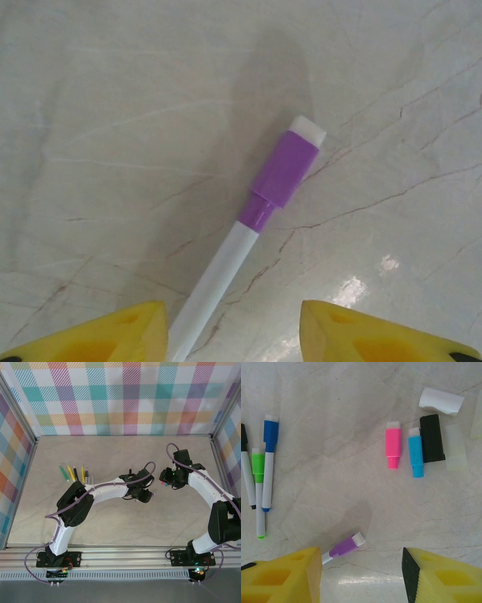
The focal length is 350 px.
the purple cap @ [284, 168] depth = 12 cm
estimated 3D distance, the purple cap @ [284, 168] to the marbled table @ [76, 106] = 7 cm
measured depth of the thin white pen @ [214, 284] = 12 cm
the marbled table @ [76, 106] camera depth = 12 cm
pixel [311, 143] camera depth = 12 cm
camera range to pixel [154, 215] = 12 cm
